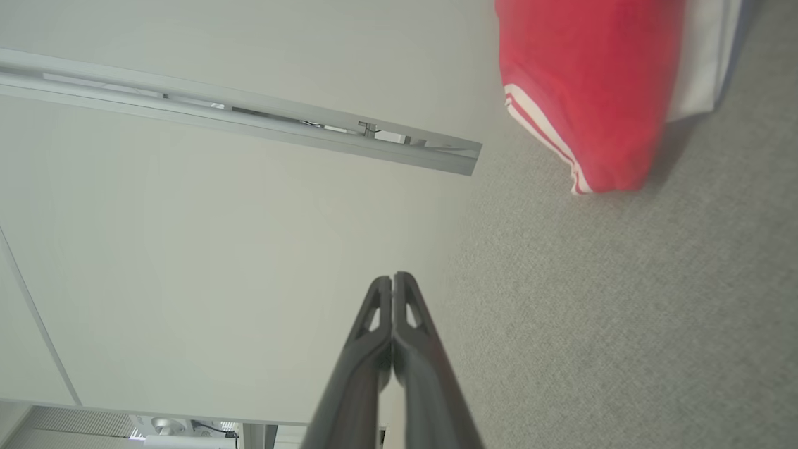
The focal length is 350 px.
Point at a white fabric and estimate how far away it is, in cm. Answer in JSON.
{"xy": [711, 4], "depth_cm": 13.7}
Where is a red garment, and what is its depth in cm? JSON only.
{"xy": [589, 22], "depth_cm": 17.2}
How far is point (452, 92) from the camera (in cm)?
64.8
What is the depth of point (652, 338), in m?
0.15
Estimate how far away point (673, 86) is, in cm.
15.0
